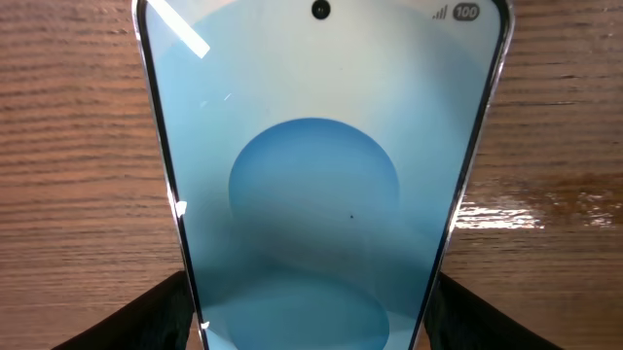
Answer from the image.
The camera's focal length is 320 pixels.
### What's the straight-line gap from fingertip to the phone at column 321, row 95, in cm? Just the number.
6.0

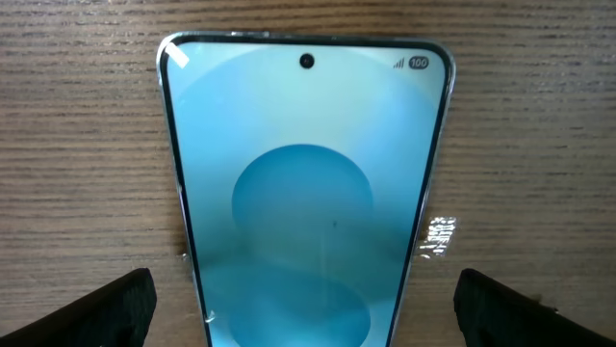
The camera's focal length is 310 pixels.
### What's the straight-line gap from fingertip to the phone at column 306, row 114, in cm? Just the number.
5.2

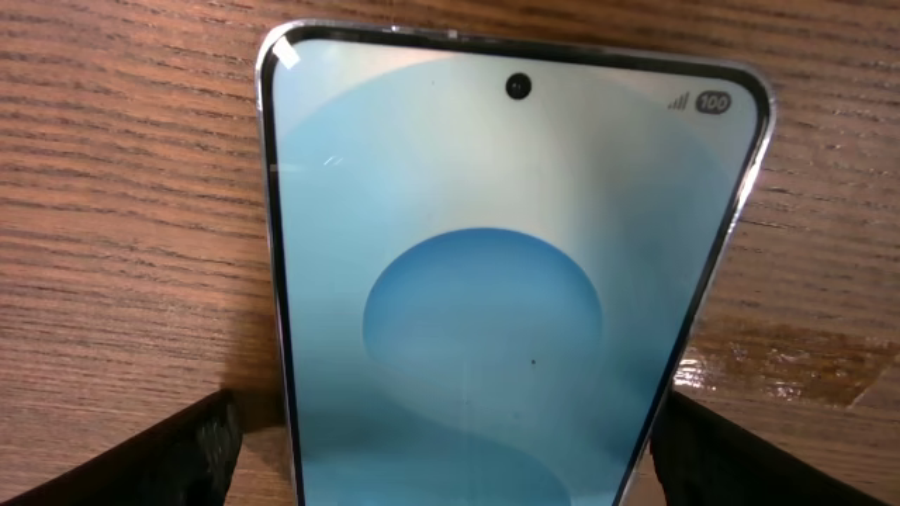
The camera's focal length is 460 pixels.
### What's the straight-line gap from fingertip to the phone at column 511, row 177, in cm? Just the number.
5.4

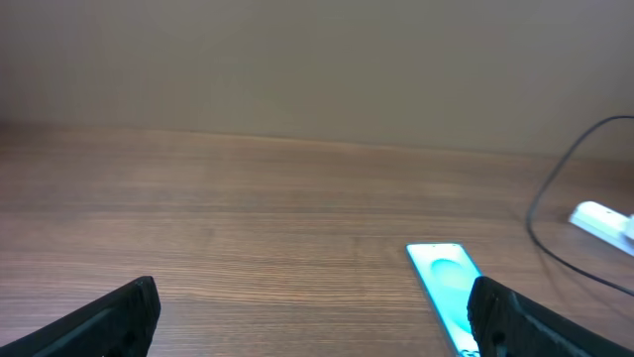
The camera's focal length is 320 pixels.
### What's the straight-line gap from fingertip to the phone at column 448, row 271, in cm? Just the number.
28.7

